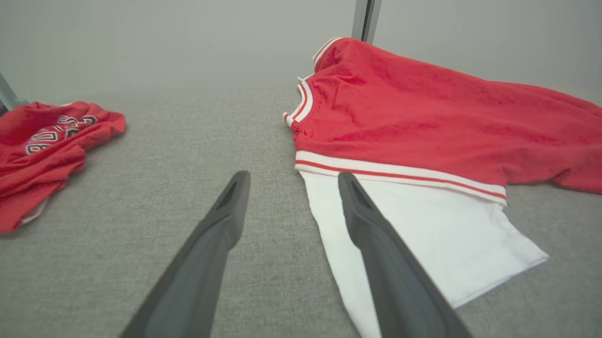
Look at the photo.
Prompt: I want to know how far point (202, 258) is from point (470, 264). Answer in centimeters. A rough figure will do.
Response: roughly 16 cm

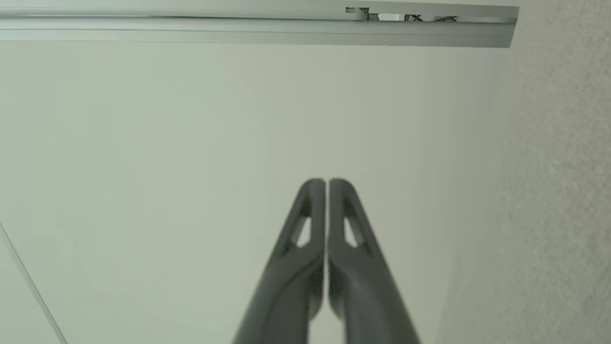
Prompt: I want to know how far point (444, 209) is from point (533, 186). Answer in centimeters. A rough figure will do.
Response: roughly 55 cm

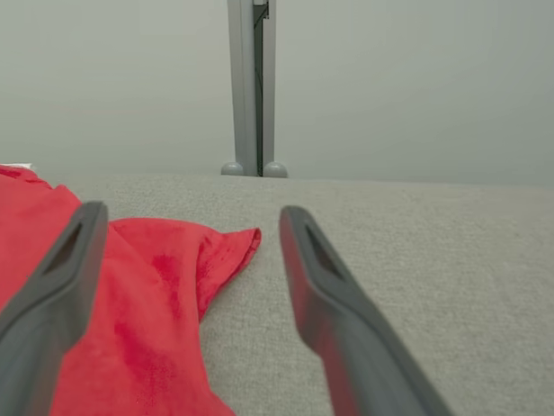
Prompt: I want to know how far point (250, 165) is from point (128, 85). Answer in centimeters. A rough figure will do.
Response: roughly 23 cm

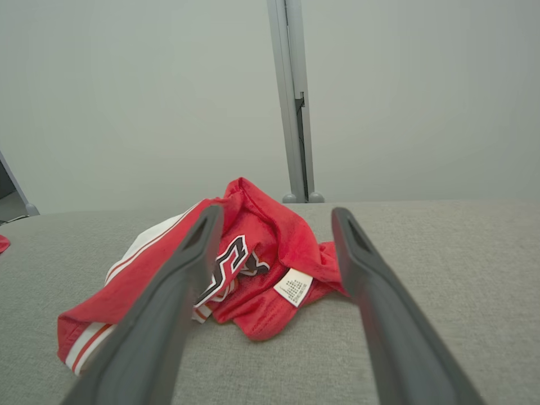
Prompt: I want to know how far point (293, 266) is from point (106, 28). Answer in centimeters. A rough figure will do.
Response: roughly 73 cm

